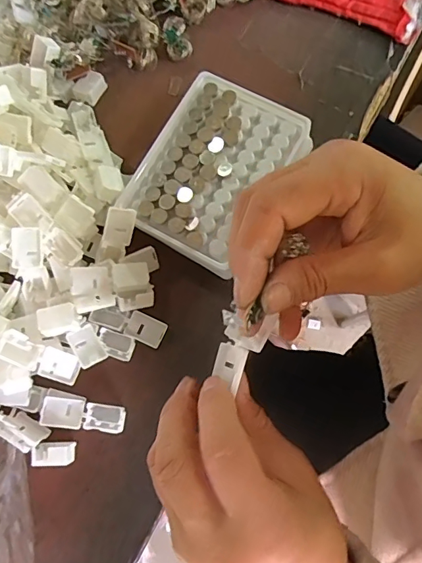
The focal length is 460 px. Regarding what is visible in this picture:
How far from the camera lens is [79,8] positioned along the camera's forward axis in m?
0.386

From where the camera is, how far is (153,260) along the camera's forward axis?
34.6 cm

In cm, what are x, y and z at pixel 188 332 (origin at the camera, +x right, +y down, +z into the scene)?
(-1.7, 3.8, 34.0)

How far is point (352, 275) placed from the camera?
20.1cm

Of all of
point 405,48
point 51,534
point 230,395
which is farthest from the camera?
point 405,48

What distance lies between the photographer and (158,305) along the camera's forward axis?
1.114 ft

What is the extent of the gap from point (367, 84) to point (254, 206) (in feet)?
0.822

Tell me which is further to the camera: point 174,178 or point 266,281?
point 174,178

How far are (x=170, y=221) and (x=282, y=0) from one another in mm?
234

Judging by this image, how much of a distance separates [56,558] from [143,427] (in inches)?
3.99

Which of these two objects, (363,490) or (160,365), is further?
(363,490)

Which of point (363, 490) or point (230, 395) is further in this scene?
point (363, 490)

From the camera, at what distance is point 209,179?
13.01 inches

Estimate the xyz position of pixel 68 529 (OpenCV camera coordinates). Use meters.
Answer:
(-0.096, 0.168, 0.310)

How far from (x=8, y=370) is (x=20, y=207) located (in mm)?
109

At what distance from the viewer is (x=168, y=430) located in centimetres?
21.0

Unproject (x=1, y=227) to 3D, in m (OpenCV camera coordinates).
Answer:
(-0.142, -0.037, 0.316)

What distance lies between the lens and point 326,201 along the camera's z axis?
192 mm

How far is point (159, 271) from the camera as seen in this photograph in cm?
34.7

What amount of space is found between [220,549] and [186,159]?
0.246 meters

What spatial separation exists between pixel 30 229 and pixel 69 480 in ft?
0.572

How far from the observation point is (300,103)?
0.377 meters

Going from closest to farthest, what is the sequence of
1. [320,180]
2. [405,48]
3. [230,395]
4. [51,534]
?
[320,180]
[230,395]
[51,534]
[405,48]
